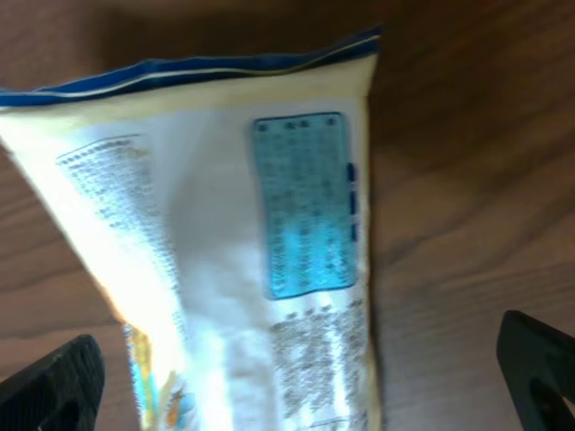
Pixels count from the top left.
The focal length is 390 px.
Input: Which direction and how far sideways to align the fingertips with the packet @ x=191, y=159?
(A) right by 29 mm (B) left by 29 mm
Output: B
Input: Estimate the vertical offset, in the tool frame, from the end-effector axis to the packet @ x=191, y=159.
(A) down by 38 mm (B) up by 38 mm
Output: B
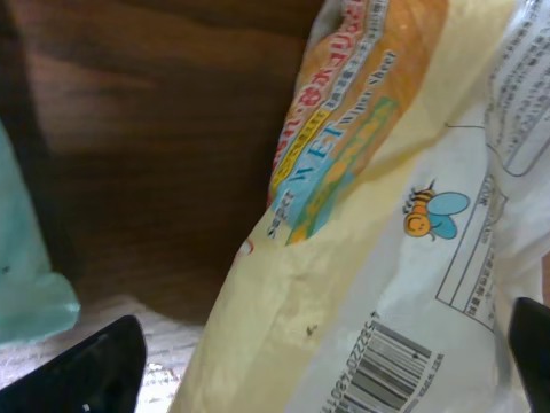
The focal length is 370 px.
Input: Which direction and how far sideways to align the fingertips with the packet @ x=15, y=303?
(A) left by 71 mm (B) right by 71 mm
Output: A
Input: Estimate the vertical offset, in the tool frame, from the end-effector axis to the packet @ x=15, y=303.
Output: up by 14 mm
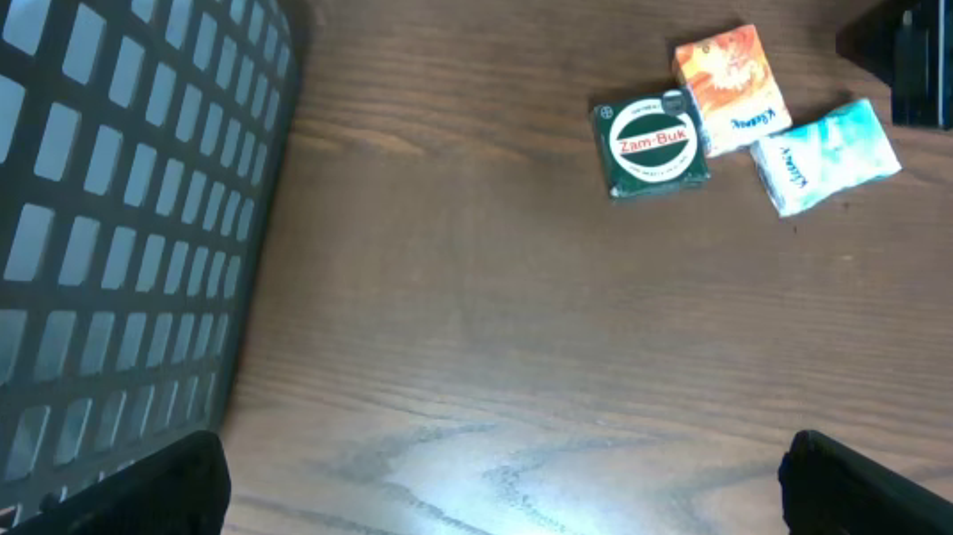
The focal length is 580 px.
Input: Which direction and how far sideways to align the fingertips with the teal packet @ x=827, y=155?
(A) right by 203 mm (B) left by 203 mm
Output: A
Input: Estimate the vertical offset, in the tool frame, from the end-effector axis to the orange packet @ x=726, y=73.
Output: up by 17 mm
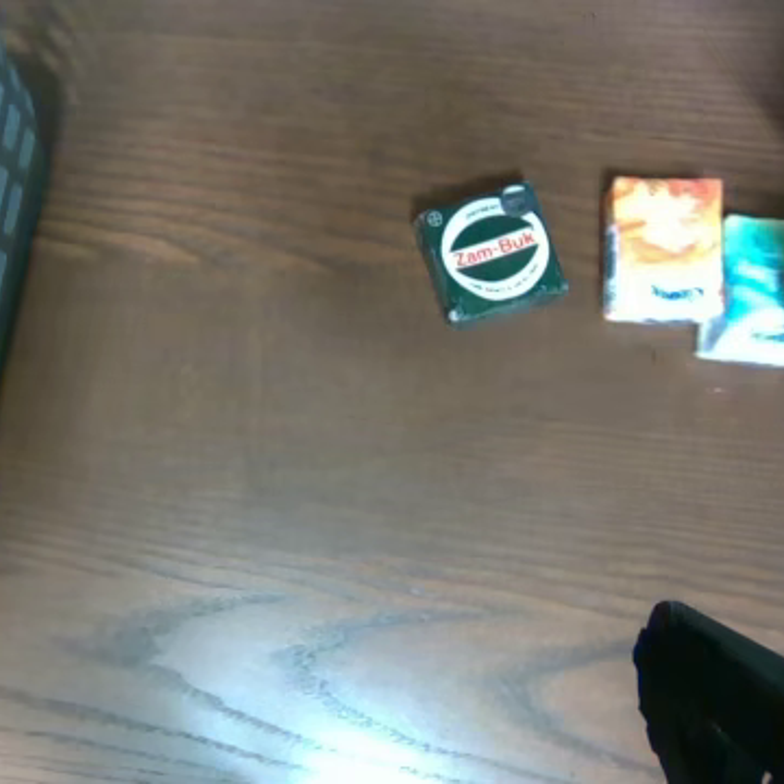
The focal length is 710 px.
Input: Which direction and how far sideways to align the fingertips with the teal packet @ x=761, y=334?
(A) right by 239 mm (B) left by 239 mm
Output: A
